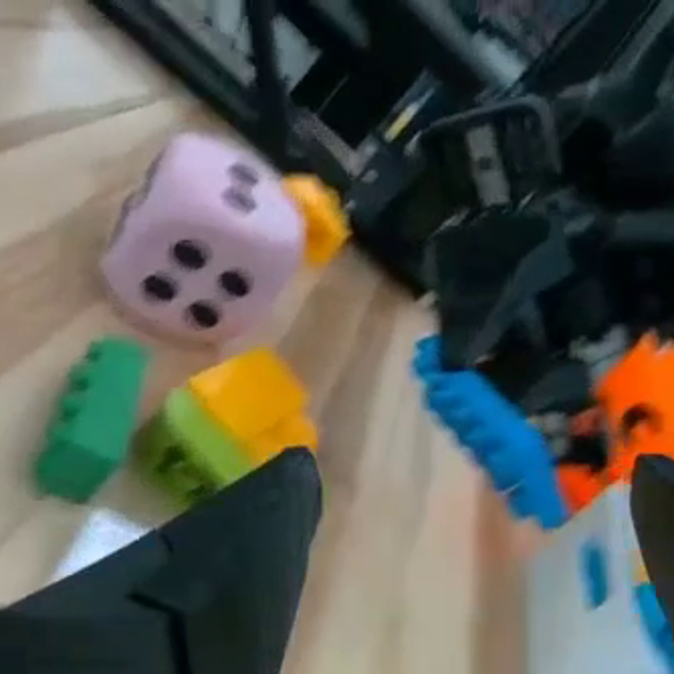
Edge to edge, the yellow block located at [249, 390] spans 4 centimeters.
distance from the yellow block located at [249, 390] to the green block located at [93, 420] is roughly 8 centimeters
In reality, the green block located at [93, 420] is 3 centimeters wide.
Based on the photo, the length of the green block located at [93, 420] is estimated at 7 centimeters.
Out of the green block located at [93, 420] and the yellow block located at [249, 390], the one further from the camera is the yellow block.
